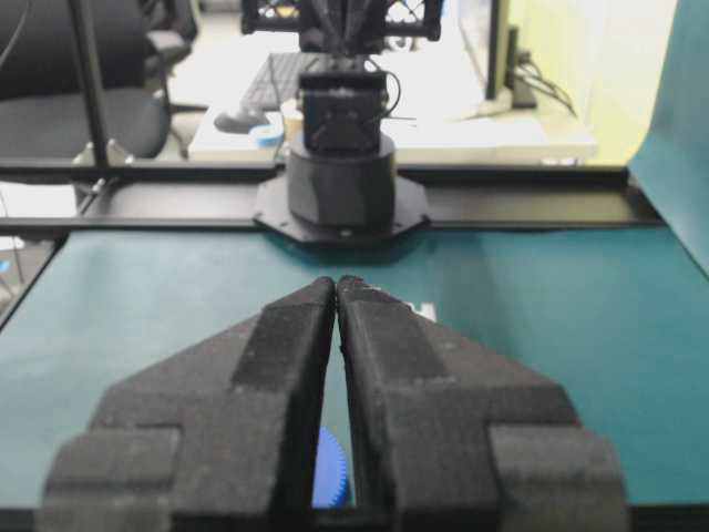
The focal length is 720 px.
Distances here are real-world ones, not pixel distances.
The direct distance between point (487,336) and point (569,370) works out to 0.075 meters.
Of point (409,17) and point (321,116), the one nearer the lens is point (409,17).
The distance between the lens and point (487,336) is 0.618 meters.
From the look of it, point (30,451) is 0.484 meters from the camera.
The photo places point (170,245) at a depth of 0.758 meters.
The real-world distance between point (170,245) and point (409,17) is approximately 0.340 meters.
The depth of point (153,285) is 0.683 meters.
